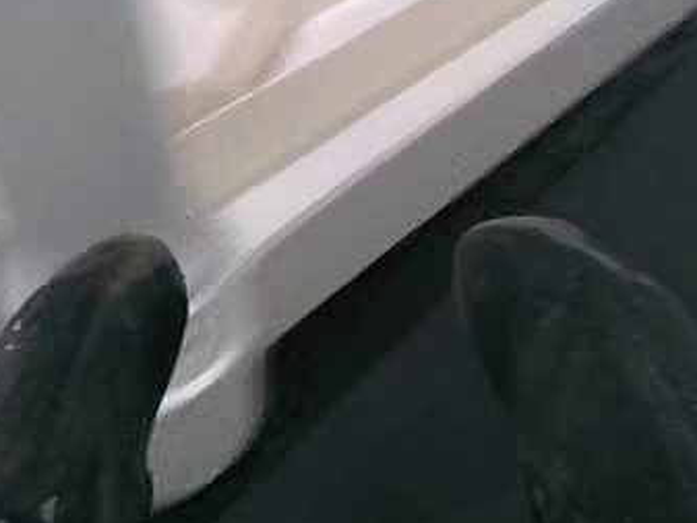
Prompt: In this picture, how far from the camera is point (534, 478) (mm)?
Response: I'd say 89mm.

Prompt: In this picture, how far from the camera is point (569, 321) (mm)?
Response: I'd say 79mm.

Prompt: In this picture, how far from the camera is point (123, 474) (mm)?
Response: I'd say 72mm.

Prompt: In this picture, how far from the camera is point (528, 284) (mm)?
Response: I'd say 87mm.

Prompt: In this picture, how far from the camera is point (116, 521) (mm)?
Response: I'd say 72mm.

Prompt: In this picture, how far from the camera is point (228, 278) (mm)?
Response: I'd say 188mm.

